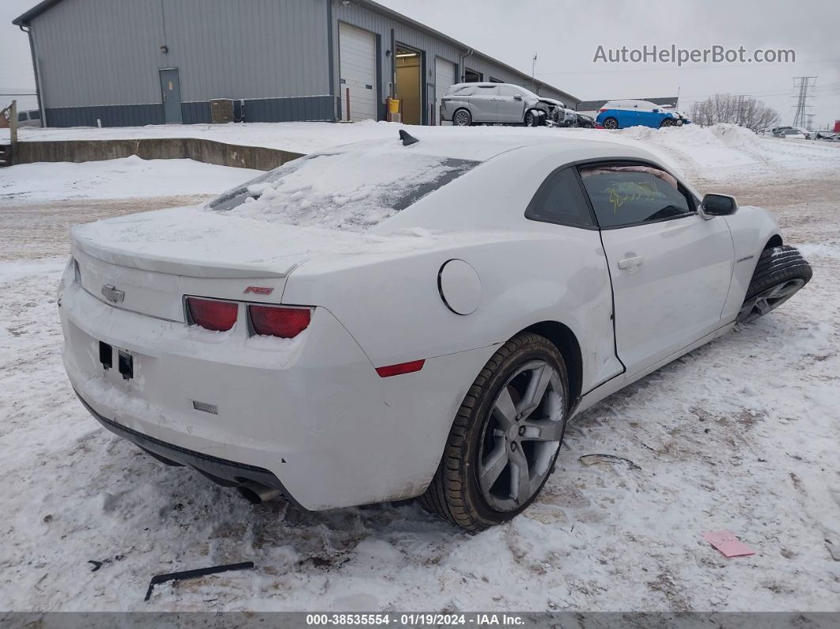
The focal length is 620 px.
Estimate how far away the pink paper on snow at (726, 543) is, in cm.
230.5
